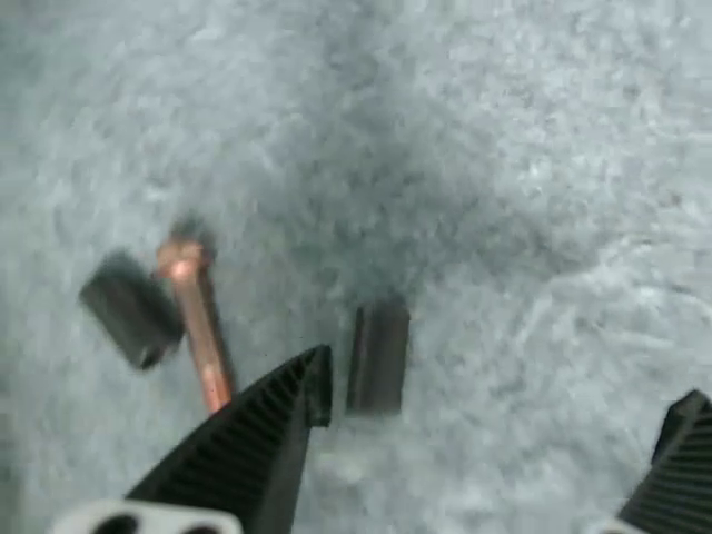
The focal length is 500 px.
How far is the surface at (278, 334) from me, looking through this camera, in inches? about 7 in
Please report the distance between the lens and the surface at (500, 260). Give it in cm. about 17 cm
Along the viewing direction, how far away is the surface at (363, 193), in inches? about 7 in
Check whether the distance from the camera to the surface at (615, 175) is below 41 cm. yep
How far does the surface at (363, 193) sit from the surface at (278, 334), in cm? about 6 cm
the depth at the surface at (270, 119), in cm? about 19 cm
